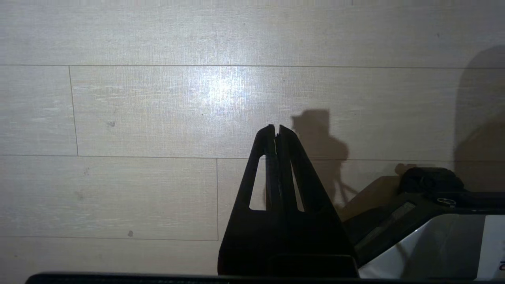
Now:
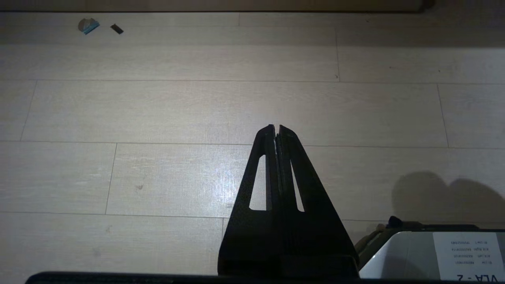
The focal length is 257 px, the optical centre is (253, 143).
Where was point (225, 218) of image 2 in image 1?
[220, 158]
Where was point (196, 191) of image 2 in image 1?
[182, 127]
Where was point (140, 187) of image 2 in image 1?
[112, 123]
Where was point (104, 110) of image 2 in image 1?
[38, 15]
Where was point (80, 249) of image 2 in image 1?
[61, 192]
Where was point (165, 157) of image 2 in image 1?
[136, 85]
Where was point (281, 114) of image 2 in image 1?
[291, 18]
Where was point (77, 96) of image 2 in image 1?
out of view
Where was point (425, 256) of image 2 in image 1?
[466, 241]
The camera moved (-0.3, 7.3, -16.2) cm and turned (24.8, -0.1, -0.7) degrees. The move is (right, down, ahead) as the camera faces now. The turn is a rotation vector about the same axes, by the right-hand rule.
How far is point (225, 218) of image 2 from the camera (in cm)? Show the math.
Match in image 1: (220, 158)
Lens distortion: small
With the camera's turn undone = (220, 158) rotated by (-24.8, 0.1, 0.7) degrees = (215, 280)
Disparity in y = 280 − 218 = 62 px
Pixels from centre = 280 − 143 = 137 px
Depth = (focal length × move down − pixels from centre × move ahead) / disparity = (257 × 7.3 − 137 × (-16.2)) / 62 = (1876.1 − (-2219.4)) / 62 = 4095.5 / 62 = 66.1 cm
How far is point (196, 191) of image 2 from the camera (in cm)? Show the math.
Match in image 1: (182, 127)
Lens distortion: small
With the camera's turn undone = (182, 127) rotated by (-24.8, 0.1, 0.7) degrees = (177, 242)
Disparity in y = 242 − 191 = 51 px
Pixels from centre = 242 − 143 = 99 px
Depth = (focal length × move down − pixels from centre × move ahead) / disparity = (257 × 7.3 − 99 × (-16.2)) / 51 = (1876.1 − (-1603.8)) / 51 = 3479.9 / 51 = 68.2 cm
